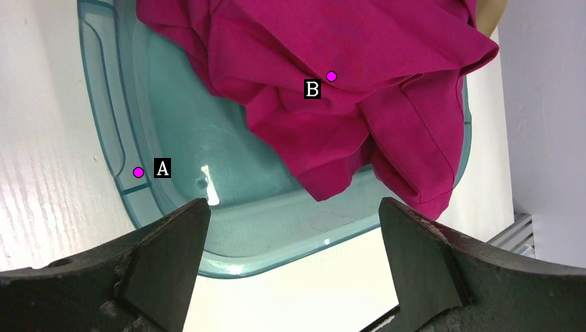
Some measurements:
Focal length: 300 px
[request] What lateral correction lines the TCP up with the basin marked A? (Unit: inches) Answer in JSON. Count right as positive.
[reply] {"right_in": -3.4}
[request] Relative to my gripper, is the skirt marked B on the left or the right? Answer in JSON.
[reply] {"result": "right"}
